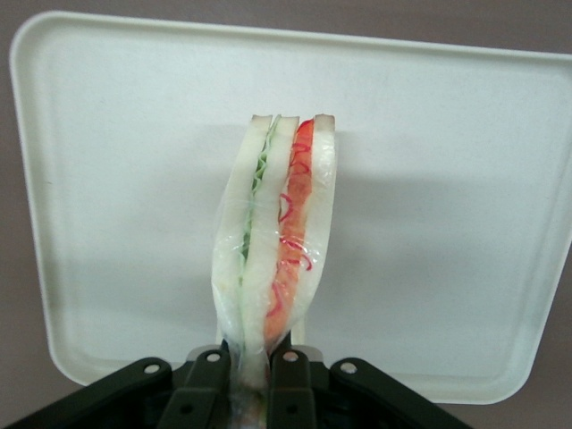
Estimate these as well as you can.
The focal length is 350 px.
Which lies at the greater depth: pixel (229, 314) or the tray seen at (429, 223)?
tray seen at (429, 223)

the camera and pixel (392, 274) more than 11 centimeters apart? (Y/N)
Y.

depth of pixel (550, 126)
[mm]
231

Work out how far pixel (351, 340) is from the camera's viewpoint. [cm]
27.5

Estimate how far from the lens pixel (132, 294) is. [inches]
10.3

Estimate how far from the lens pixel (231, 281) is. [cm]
12.4

